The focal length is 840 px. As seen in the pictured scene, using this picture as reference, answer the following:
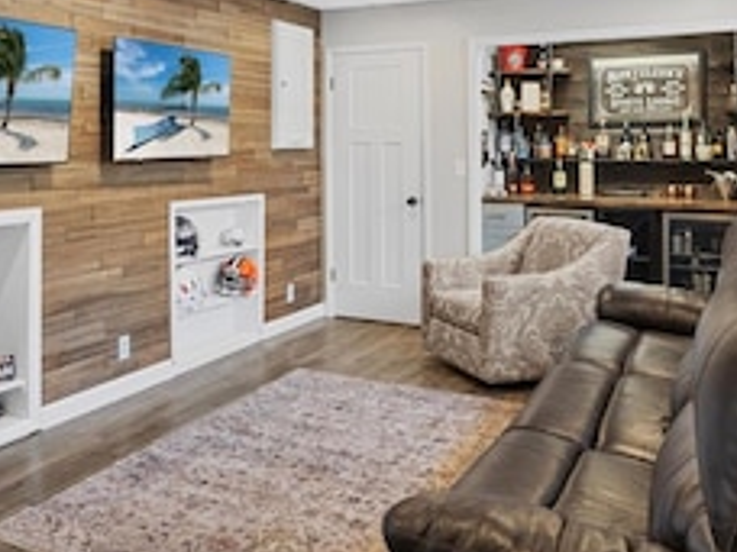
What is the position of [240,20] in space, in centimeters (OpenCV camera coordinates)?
(-85, -169, 527)

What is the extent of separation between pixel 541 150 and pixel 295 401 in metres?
4.01

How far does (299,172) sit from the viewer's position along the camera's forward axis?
241 inches

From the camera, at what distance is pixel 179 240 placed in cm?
492

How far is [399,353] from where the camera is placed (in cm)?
553

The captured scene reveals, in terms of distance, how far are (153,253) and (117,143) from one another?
73 cm

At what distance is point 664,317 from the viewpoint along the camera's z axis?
4.00 metres

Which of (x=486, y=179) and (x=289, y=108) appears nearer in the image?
(x=289, y=108)

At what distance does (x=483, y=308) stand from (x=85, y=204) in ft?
7.32

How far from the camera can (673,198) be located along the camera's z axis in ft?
23.1

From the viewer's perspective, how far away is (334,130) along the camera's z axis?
6.43 metres

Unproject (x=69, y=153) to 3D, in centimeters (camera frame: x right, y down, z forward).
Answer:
(-148, -61, 391)

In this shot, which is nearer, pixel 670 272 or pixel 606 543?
pixel 606 543

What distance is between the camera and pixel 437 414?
4.33 m

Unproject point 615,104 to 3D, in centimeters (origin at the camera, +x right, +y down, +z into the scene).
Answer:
(203, -150, 736)

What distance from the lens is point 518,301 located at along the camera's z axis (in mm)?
4747

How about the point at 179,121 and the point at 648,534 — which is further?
the point at 179,121

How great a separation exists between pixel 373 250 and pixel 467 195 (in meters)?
0.82

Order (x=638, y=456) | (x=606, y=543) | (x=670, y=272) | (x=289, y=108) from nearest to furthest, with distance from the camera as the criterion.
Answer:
(x=606, y=543)
(x=638, y=456)
(x=289, y=108)
(x=670, y=272)

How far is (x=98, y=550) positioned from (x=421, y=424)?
1.78m

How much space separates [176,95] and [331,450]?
2.08 meters

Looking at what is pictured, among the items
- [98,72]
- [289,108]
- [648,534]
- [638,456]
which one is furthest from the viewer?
[289,108]

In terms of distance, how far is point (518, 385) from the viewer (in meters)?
4.87
